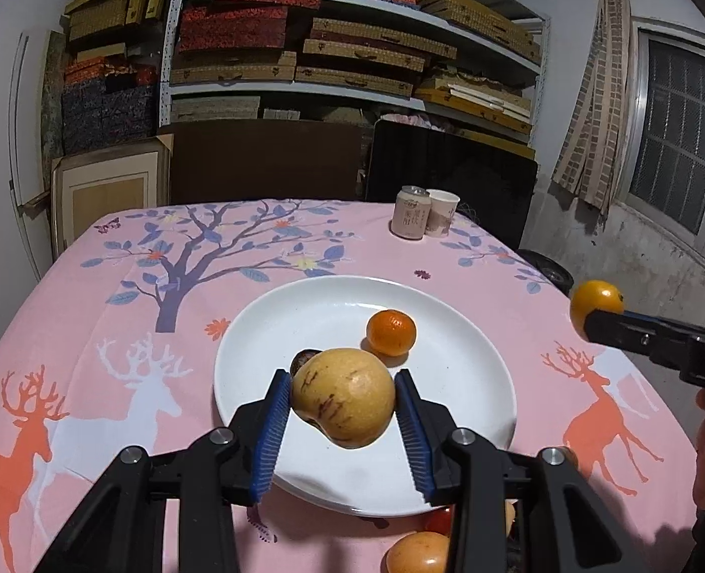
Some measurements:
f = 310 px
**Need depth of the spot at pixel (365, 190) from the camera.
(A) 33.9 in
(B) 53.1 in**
B

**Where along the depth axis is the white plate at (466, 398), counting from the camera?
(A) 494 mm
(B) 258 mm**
B

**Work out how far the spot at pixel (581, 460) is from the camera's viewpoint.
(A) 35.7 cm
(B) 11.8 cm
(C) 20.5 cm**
C

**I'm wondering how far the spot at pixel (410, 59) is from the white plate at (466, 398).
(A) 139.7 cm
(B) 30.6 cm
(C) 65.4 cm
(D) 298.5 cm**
A

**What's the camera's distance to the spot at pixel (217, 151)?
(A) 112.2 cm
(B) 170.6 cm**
A

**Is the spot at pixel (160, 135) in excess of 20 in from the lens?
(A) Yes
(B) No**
A

